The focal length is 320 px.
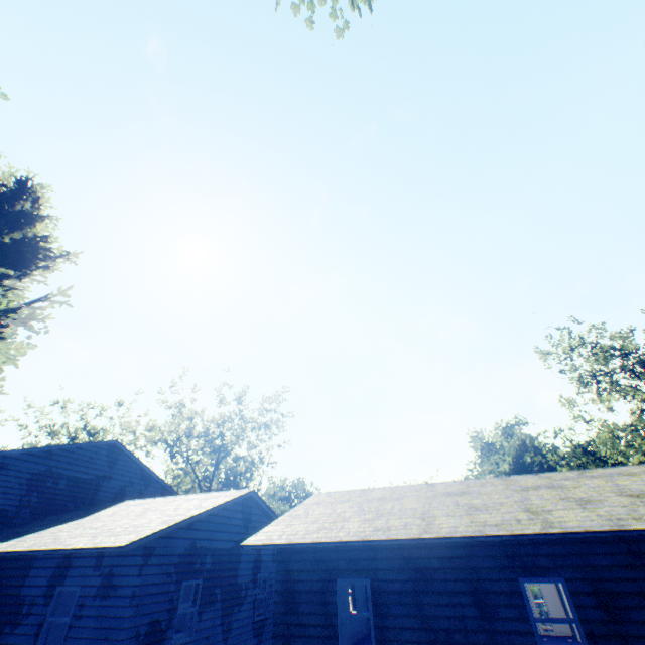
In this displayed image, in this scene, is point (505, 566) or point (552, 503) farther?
point (552, 503)

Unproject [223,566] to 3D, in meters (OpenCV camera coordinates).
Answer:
(-3.96, 9.75, 12.87)

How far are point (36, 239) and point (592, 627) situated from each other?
18.7 meters

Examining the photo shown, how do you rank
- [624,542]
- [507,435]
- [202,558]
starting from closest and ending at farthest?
1. [624,542]
2. [202,558]
3. [507,435]

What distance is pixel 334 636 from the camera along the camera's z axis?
909 cm

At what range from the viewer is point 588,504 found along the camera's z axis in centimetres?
910

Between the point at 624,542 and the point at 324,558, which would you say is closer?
the point at 624,542

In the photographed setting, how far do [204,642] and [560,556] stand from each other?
11821 millimetres

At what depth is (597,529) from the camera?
7430 mm

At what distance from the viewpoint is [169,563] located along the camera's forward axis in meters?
10.7

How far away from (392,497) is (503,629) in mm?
5385

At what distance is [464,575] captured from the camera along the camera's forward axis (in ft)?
28.9

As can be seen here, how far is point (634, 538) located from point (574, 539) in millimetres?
1279

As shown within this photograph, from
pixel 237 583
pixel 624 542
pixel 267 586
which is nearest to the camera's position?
pixel 624 542

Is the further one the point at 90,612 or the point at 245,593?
the point at 245,593

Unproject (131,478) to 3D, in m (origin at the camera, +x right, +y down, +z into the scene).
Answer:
(-12.27, 10.00, 20.72)

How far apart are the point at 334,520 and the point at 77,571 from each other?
27.4 feet

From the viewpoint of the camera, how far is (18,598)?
10555 millimetres

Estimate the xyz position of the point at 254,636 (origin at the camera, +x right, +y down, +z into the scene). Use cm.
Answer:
(-287, 1326, 1362)

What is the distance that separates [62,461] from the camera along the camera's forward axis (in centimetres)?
1730

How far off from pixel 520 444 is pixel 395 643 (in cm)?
7145

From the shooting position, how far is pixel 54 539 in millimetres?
10633

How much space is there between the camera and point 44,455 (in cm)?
1659
